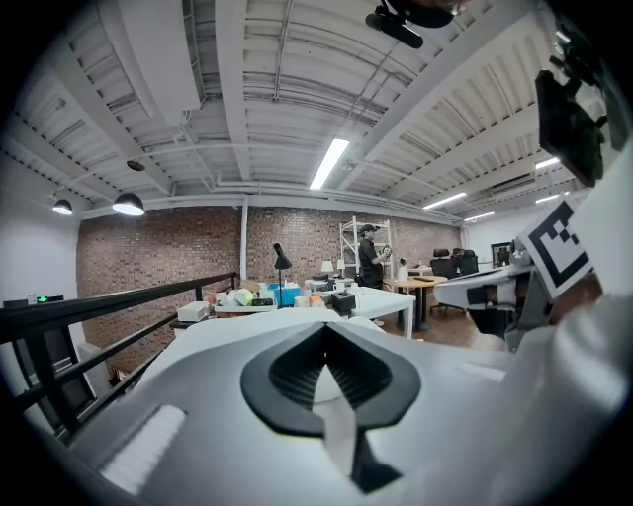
3D dist the spot at pixel (x=455, y=268) to the spot at pixel (x=225, y=251): 4.76 meters.
the spot at pixel (x=214, y=170) camera range: 2.31 meters.
distance camera to the spot at pixel (x=204, y=141): 1.62 meters.
estimated 3D distance, the spot at pixel (x=214, y=170) to the spot at pixel (x=424, y=178): 4.31 meters.
deeper of the spot at pixel (x=425, y=328) and the spot at pixel (x=424, y=178): The spot at pixel (x=424, y=178).
